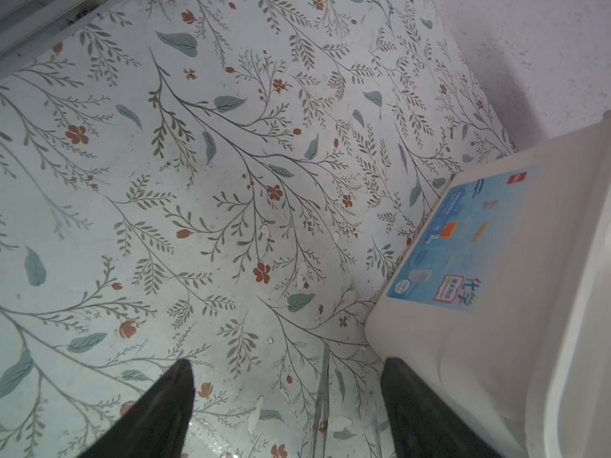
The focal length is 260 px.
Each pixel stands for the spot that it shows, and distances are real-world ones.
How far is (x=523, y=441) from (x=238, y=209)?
0.25m

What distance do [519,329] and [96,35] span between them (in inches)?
14.62

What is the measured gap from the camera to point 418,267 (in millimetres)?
291

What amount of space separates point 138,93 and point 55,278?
14.8cm

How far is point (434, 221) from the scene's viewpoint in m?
0.34

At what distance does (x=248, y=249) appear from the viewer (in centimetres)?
24.2

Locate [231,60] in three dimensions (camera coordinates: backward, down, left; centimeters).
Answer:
(-24.4, -15.3, 7.3)

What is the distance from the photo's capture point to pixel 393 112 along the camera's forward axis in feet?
1.13

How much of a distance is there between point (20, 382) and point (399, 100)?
1.485 feet

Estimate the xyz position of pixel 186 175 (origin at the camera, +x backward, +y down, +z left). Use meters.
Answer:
(-0.220, -0.044, 0.105)

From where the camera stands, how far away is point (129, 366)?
0.19 meters

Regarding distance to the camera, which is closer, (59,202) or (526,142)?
(59,202)

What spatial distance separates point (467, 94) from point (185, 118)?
0.44 m

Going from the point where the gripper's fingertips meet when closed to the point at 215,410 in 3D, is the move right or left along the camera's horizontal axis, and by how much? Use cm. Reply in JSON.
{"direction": "left", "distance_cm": 2.0}

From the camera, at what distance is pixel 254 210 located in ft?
0.81

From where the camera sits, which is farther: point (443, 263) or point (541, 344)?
point (443, 263)

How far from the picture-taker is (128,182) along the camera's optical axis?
0.652 feet

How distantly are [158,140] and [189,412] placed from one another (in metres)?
0.20

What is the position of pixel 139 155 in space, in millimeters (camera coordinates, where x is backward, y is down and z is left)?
(-203, -56, 137)

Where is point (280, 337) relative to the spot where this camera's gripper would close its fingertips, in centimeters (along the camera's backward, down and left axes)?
(-15.9, 5.0, 2.0)

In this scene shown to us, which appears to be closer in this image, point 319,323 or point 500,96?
point 319,323

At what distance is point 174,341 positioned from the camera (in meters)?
0.21

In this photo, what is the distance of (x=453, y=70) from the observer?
1.354ft

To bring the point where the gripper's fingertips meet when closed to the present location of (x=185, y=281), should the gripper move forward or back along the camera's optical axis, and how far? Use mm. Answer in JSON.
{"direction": "forward", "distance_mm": 121}

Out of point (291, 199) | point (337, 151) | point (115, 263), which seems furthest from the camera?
point (337, 151)

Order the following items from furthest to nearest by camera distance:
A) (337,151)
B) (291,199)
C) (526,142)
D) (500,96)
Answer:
1. (526,142)
2. (500,96)
3. (337,151)
4. (291,199)

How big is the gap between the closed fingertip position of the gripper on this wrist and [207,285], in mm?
152
